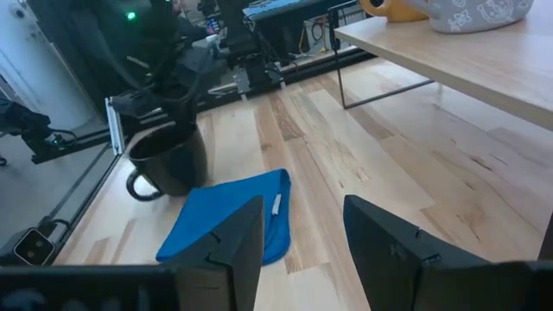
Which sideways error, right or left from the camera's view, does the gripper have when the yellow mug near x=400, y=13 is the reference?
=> left
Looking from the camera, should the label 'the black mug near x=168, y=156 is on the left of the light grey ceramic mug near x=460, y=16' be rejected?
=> no
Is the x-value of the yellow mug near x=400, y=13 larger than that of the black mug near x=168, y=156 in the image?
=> yes
